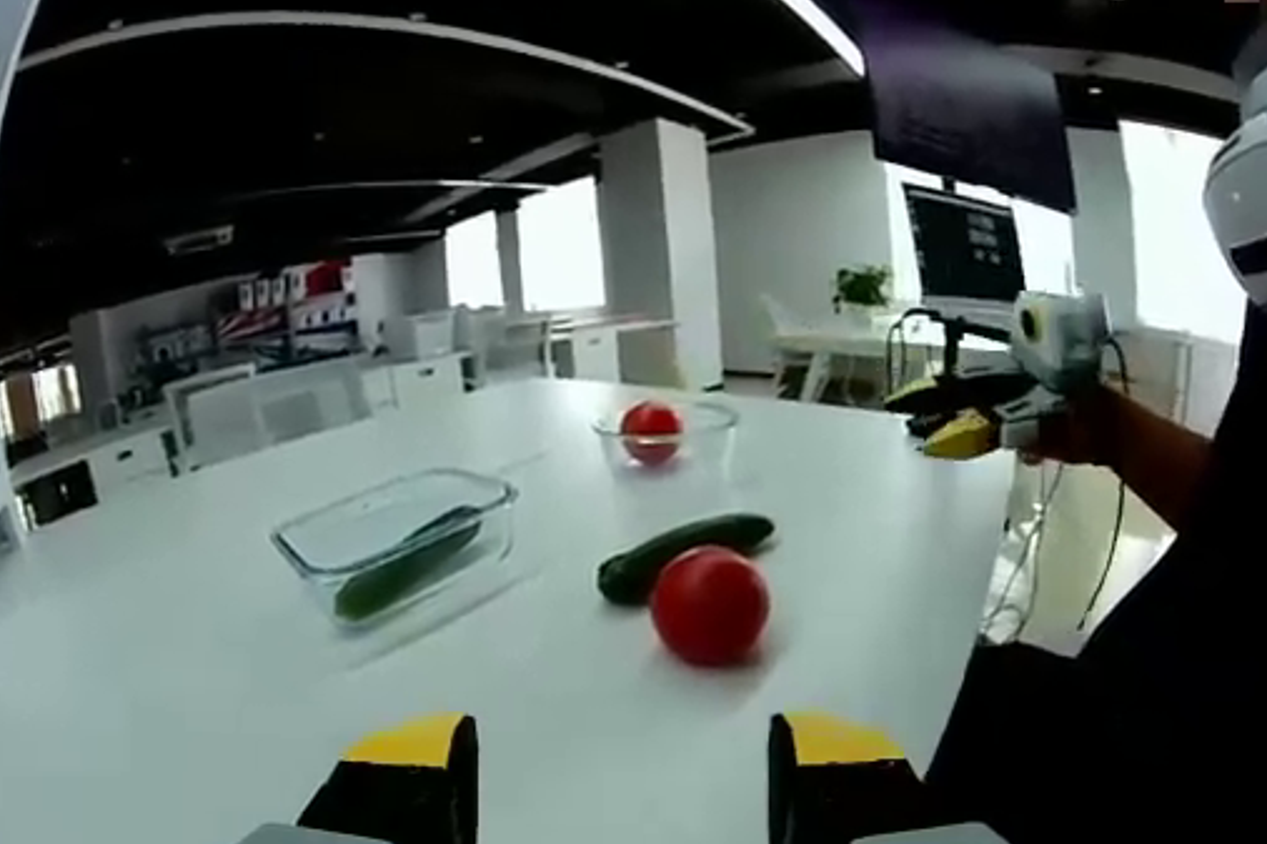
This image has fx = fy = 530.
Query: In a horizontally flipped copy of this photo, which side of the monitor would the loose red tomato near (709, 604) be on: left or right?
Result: right
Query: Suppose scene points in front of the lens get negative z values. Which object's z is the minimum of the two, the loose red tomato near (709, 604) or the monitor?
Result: the monitor
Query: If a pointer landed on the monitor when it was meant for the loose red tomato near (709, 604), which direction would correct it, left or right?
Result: left
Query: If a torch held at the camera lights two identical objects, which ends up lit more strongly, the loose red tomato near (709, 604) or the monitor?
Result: the loose red tomato
